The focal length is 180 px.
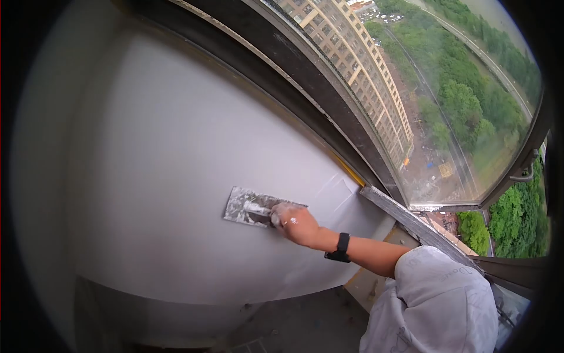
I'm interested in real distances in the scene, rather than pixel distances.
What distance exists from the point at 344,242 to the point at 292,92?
33.2 centimetres

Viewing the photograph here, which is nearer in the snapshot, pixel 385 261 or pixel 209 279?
pixel 385 261

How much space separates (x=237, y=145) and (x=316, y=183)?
0.843 ft

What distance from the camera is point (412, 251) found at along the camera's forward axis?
27.4 centimetres

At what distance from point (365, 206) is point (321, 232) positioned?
0.438m

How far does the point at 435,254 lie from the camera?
0.723 feet

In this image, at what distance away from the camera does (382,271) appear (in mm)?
325

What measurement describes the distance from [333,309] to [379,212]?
5.001 feet

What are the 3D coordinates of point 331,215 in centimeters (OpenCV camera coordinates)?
(16.9, 14.1, 61.5)

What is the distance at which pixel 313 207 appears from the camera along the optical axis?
0.547 metres

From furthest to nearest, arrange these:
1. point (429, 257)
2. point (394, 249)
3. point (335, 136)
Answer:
point (335, 136) > point (394, 249) > point (429, 257)

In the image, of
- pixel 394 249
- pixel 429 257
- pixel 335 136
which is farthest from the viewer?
pixel 335 136

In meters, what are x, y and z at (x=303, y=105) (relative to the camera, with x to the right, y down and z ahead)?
(0.039, -0.136, 0.336)

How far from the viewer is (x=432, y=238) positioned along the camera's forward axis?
1.205ft

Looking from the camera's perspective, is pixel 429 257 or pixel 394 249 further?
pixel 394 249

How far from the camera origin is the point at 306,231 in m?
0.378

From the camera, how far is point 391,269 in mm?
311

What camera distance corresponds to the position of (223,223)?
1.271 ft

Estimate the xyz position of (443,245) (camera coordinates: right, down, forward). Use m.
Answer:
(0.457, 0.201, 0.334)

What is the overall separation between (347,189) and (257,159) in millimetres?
359

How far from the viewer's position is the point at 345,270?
103.2cm

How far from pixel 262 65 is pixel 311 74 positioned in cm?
10.3
